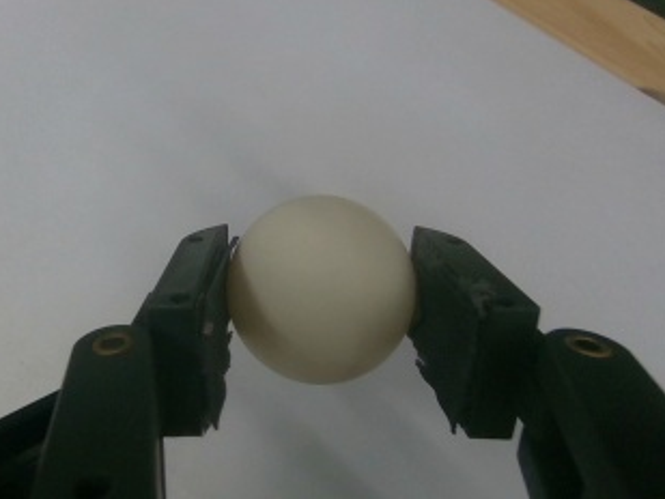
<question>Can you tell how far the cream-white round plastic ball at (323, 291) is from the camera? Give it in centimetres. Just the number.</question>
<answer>8.8</answer>
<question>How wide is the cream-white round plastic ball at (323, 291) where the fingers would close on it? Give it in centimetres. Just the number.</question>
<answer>3.7</answer>
